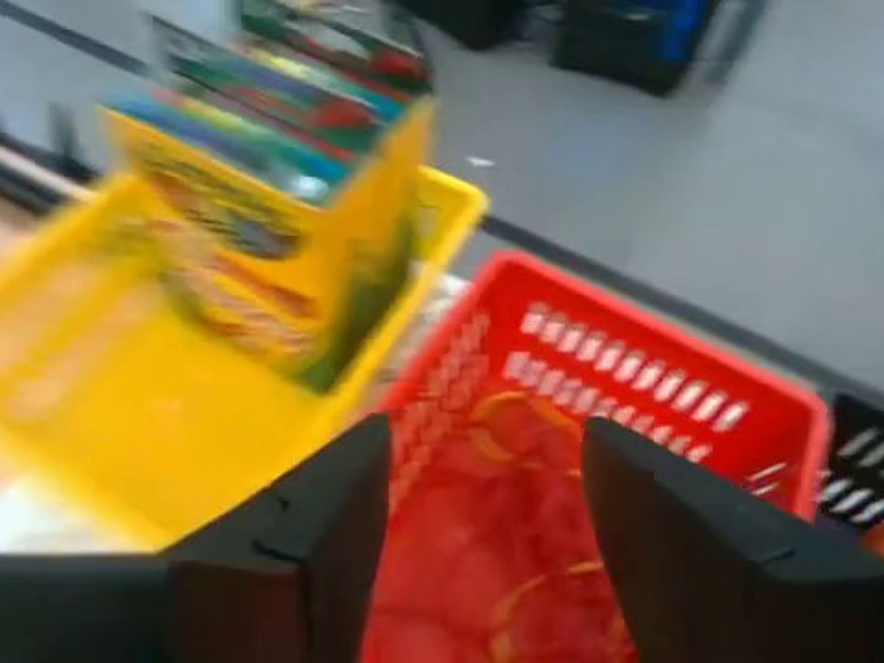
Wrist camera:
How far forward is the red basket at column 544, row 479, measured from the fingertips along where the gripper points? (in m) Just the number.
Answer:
0.085
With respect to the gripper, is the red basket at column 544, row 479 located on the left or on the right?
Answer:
right
